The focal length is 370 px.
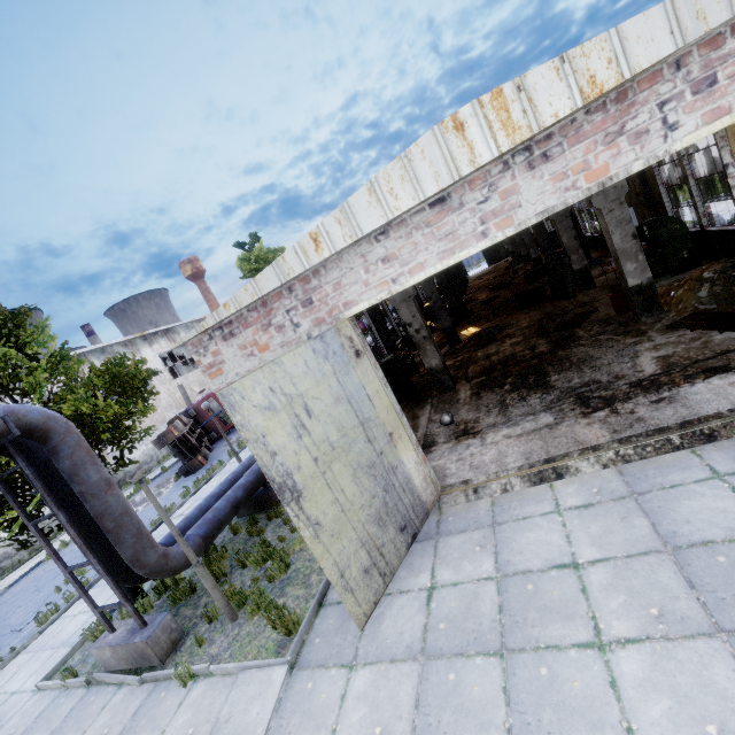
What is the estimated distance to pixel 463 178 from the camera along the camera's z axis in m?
5.31

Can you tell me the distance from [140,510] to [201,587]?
1212cm

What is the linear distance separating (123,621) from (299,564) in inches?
148

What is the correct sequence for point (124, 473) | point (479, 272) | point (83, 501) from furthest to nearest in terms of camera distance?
point (479, 272)
point (124, 473)
point (83, 501)

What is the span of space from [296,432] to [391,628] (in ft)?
9.82

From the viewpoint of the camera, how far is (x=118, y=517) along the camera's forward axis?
699 centimetres

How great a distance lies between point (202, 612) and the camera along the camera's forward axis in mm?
6977

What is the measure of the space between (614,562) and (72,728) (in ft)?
29.6

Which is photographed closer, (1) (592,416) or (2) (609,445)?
(2) (609,445)

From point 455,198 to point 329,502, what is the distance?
4.82 m

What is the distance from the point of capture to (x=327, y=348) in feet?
19.4

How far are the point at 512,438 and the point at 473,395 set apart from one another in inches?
127

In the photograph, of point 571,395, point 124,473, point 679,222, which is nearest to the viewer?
point 571,395

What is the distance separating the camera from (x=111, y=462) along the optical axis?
25.6 meters

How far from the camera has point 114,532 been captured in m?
6.95

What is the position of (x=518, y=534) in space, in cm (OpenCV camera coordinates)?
(226, 250, 550)

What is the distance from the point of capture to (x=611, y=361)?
8.87 meters

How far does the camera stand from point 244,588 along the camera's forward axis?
763cm

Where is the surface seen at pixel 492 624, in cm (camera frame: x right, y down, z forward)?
(151, 310, 444)

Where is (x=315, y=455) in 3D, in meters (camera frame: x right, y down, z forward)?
(-0.75, 1.25, 5.24)

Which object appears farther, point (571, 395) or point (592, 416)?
point (571, 395)

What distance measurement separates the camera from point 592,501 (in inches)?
213
